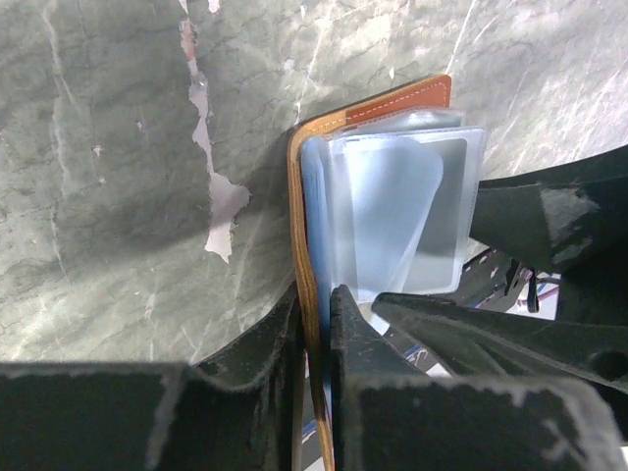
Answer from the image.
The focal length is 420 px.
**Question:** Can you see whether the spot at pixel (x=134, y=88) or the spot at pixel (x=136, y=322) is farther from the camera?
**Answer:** My answer is the spot at pixel (x=136, y=322).

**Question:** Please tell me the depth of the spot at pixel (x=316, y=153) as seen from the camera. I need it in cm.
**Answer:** I'd estimate 15.3 centimetres.

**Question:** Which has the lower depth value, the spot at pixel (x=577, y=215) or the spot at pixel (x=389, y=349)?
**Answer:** Should be the spot at pixel (x=389, y=349).

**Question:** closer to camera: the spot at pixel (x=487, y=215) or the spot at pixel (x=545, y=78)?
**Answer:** The spot at pixel (x=487, y=215) is closer to the camera.

